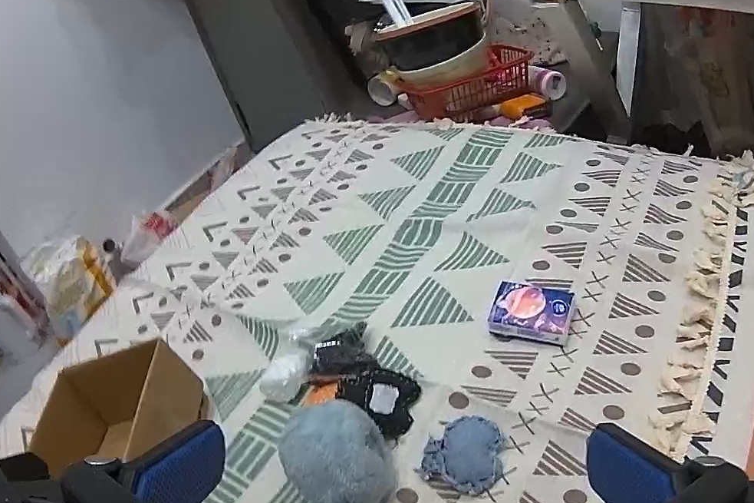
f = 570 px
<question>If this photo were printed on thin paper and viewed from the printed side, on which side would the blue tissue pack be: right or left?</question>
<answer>right</answer>
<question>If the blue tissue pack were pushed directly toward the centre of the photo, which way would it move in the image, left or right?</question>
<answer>left</answer>
